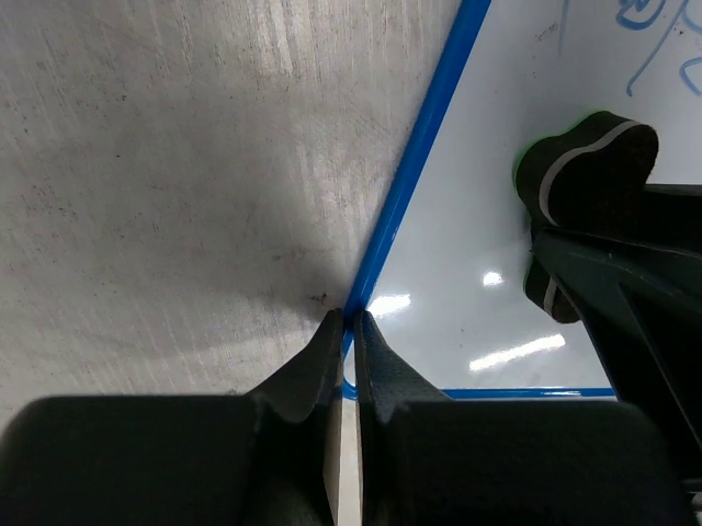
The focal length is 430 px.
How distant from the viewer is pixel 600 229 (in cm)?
13.6

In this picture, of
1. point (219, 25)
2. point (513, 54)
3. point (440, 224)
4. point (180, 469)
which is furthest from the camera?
point (440, 224)

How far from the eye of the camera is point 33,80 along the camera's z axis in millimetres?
92

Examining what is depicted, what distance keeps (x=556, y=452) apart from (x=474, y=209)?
11.9 centimetres

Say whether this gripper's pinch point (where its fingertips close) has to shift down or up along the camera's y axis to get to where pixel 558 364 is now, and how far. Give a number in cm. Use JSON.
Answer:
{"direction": "down", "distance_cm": 2.6}

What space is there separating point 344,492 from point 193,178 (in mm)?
175

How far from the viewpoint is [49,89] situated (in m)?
0.09

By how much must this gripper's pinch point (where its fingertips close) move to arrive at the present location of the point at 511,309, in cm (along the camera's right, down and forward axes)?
(7.2, -0.2, 2.4)

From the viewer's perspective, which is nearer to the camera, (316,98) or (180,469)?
(180,469)

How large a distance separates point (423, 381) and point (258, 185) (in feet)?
0.22

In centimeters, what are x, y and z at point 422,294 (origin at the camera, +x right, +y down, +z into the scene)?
(3.0, 0.8, 15.5)

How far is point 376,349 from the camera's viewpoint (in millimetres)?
105

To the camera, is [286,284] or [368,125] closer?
[368,125]

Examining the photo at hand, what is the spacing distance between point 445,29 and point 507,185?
53 millimetres

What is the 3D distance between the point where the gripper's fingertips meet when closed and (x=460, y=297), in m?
0.05

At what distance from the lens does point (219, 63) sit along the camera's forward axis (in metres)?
0.10

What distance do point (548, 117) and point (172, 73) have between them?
108mm

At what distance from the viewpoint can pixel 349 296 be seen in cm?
14.9

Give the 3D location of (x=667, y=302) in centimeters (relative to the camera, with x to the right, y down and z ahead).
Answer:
(8.3, 0.8, 10.5)

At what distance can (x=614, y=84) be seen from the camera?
0.13m

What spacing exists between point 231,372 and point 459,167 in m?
0.10

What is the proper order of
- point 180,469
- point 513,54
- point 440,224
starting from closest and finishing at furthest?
point 180,469 → point 513,54 → point 440,224

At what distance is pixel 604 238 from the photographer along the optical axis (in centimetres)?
12.6

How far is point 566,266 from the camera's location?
0.454 ft

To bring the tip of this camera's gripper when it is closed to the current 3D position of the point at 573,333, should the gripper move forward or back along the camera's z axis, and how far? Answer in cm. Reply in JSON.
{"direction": "forward", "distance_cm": 4.0}

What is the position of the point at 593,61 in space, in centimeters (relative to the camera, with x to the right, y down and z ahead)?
(7.6, -6.3, 12.4)
